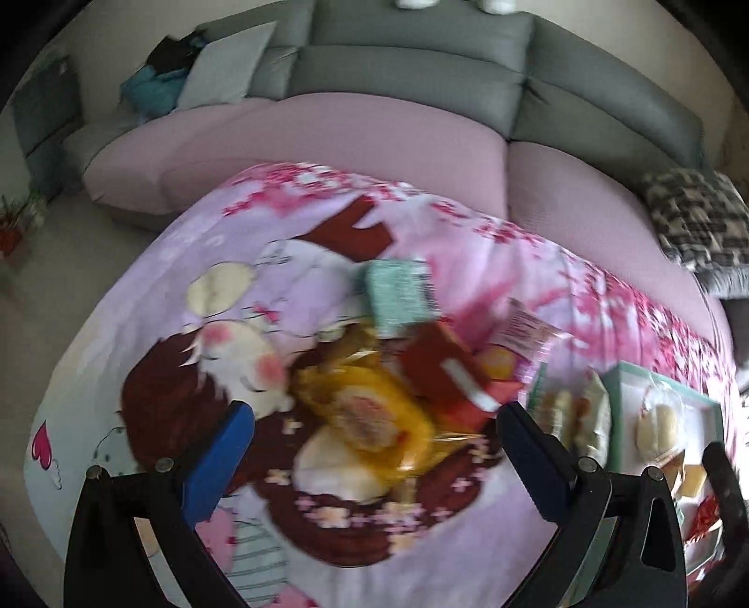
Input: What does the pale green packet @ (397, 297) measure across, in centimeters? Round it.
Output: 5 cm
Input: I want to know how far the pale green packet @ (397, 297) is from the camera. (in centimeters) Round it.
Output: 21 cm
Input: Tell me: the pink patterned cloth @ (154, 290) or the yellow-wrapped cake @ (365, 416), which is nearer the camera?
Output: The yellow-wrapped cake
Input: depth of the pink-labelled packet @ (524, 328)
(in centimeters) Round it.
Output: 20 cm
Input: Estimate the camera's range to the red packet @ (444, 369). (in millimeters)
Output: 178 mm
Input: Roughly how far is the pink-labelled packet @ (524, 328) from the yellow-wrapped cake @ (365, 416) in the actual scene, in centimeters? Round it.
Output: 14 cm
